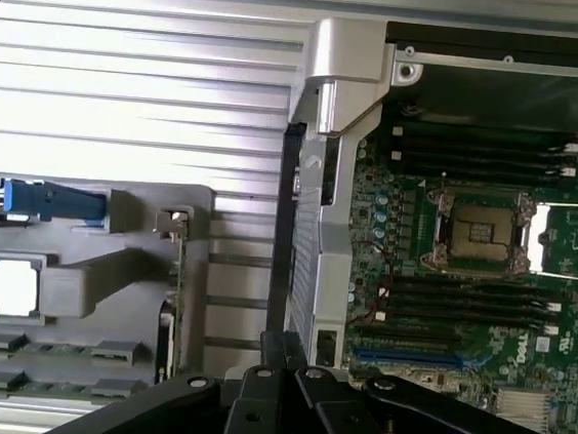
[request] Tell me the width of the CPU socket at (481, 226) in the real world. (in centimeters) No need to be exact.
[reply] 8 cm
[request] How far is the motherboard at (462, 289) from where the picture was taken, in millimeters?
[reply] 353 mm
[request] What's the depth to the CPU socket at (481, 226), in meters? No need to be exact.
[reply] 0.35 m
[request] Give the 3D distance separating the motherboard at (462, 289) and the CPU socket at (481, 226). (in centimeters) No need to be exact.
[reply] 6 cm
